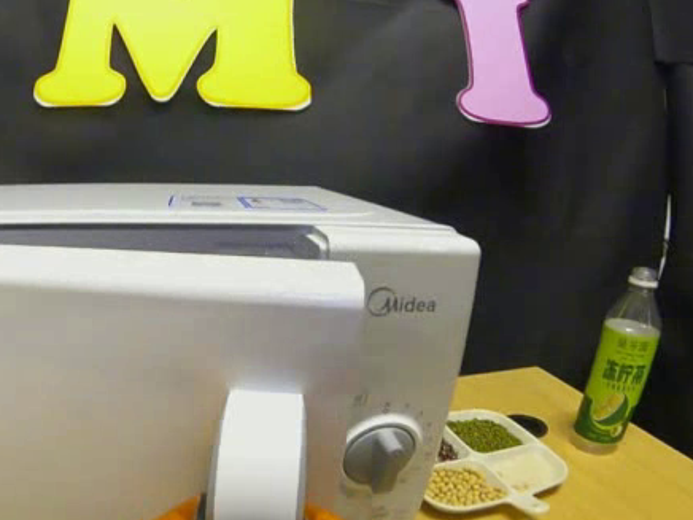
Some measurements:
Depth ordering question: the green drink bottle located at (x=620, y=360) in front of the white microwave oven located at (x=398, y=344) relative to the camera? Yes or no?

no

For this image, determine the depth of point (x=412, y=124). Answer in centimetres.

about 66.8 centimetres

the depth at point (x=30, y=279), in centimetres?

about 11.4 centimetres

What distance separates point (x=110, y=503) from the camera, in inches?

about 5.1 inches

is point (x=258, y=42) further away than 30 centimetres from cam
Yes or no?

yes

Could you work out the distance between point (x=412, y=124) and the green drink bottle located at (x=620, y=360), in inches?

about 17.0 inches

